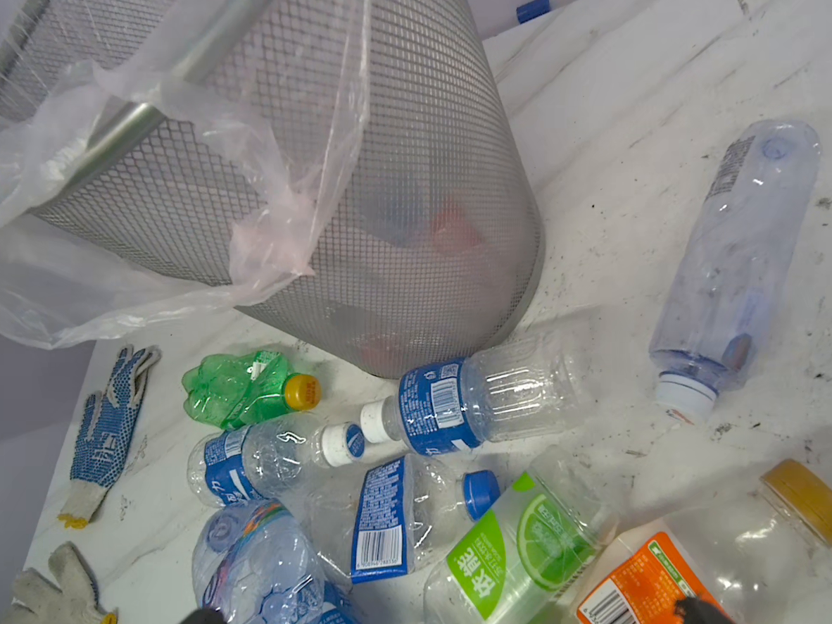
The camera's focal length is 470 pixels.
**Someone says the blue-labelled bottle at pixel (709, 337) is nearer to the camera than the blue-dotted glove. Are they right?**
Yes.

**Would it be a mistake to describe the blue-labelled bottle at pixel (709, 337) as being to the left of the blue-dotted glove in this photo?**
Yes.

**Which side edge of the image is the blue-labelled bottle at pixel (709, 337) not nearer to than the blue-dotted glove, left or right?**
Left.

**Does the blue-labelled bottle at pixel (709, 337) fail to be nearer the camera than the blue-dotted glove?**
No.

